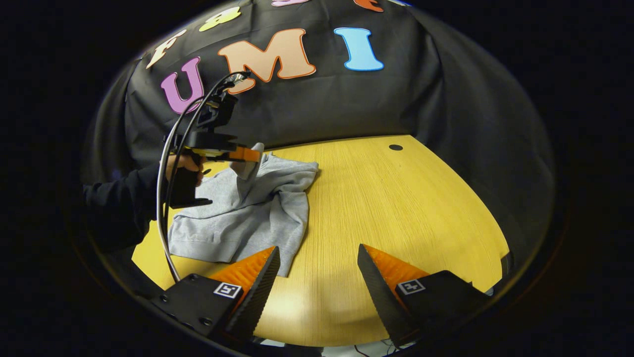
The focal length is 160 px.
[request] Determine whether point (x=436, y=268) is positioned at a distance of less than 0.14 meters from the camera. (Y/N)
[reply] N
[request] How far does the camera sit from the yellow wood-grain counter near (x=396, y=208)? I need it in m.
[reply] 0.311 meters
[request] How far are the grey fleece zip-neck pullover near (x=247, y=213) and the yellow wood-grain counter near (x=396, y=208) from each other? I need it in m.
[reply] 0.342 meters
